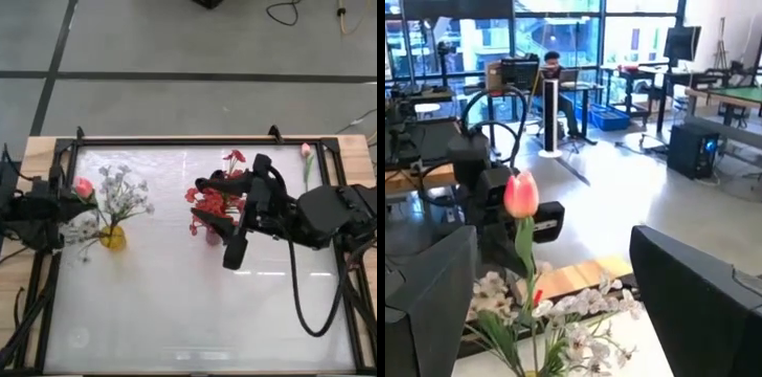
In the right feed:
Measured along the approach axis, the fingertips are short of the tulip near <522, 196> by 8.7 in.
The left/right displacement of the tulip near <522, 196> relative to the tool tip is 0.7 in left.
